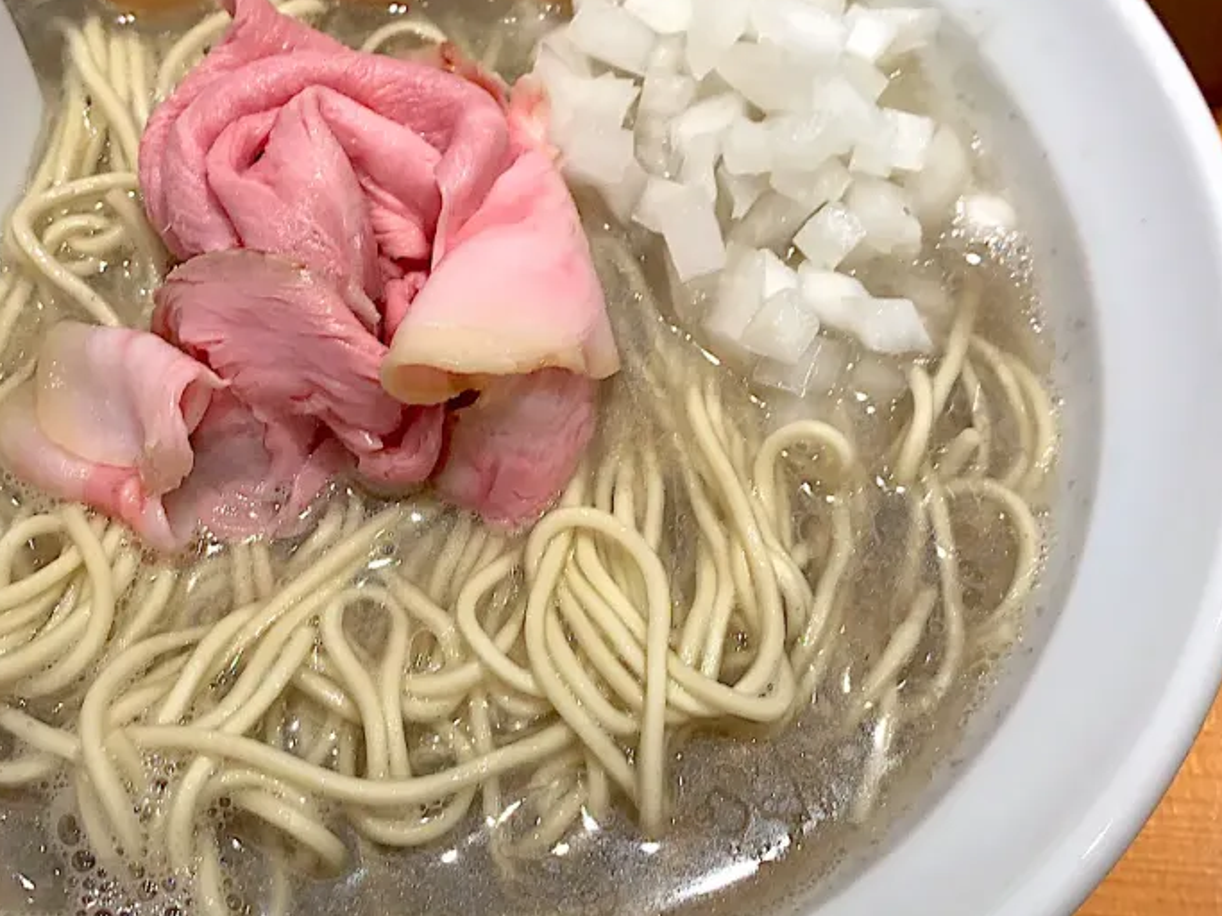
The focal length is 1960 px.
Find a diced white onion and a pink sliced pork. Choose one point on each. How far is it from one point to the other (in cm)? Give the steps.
Diced white onion: at (763, 135), depth ~ 27.0 cm
Pink sliced pork: at (330, 301), depth ~ 24.6 cm
Gap across the image ~ 6.3 cm
Depth gap = 27.0 - 24.6 = 2.4 cm
Total distance = sqrt(gap across the image**2 + depth gap**2) = sqrt(6.3**2 + 2.4**2) = 6.7 cm
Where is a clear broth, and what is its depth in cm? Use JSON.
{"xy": [458, 884], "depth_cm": 23.7}
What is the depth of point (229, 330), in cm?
25.2
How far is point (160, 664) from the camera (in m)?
0.251
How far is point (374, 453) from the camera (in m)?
0.253
